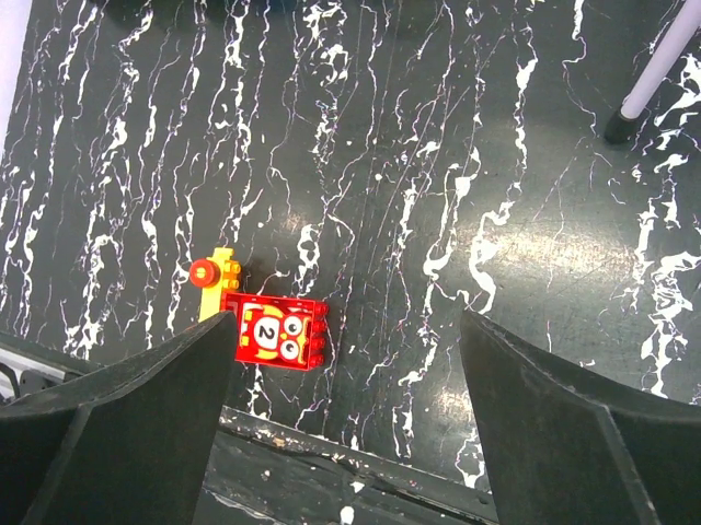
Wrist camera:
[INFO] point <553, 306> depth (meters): 0.346
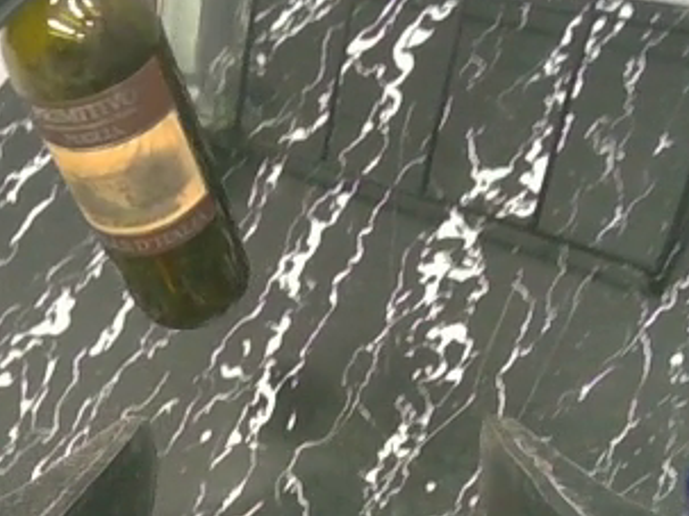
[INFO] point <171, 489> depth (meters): 0.564
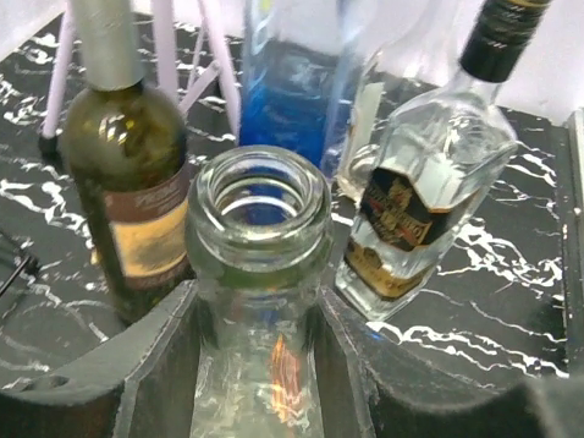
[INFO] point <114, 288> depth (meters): 0.351
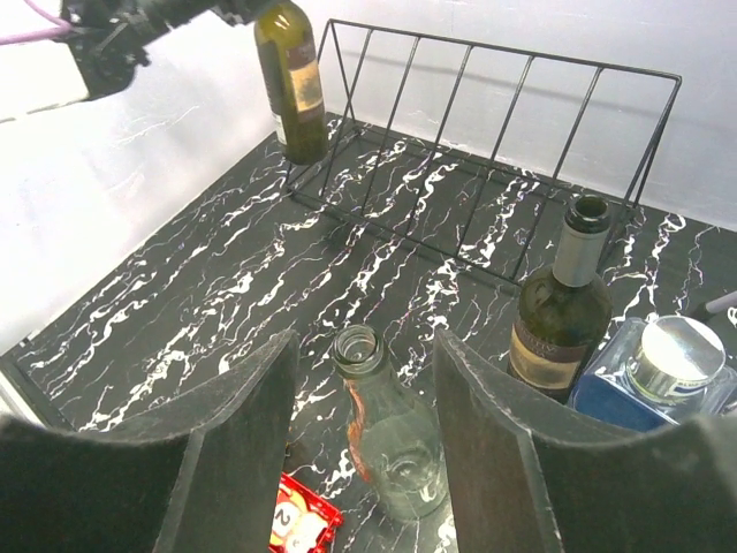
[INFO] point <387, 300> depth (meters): 0.627
